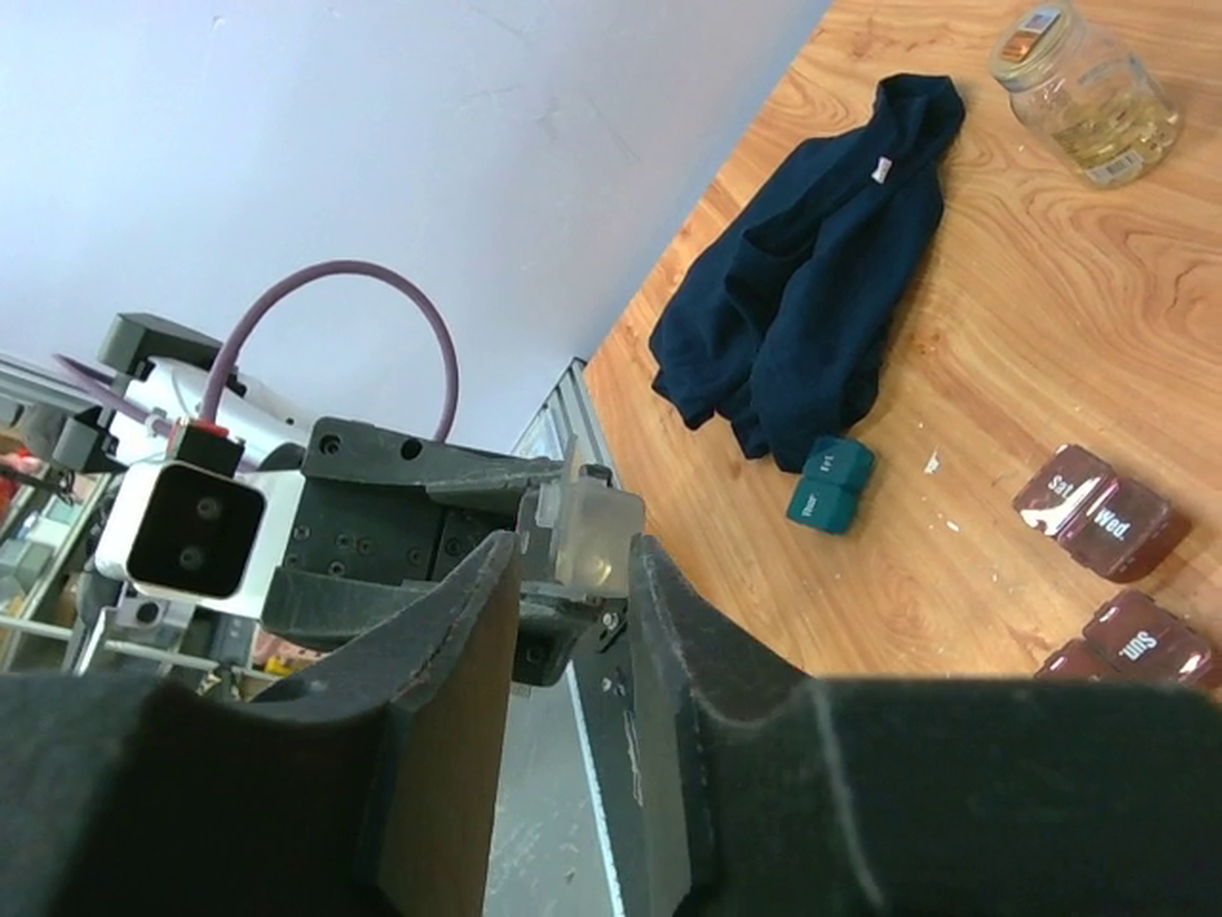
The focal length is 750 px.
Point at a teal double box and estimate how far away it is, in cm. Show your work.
Pixel: (837, 469)
Endpoints: (815, 527), (848, 440)
Size in pixels = sqrt((848 - 815)^2 + (527 - 440)^2) = 93 px
Physical size ≈ 5.7 cm
Distance from the camera = focal length * physical size / size in pixels = 750 * 5.7 / 93 = 46.0 cm
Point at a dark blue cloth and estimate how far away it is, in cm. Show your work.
Pixel: (770, 335)
Endpoints: (733, 425), (913, 75)
Size in pixels = sqrt((913 - 733)^2 + (425 - 75)^2) = 394 px
Physical size ≈ 27.7 cm
Distance from the camera = focal length * physical size / size in pixels = 750 * 27.7 / 394 = 52.7 cm
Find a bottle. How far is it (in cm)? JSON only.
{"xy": [1075, 85], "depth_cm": 34.8}
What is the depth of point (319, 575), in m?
0.242
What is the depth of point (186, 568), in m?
0.247
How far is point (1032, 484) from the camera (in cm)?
34.2
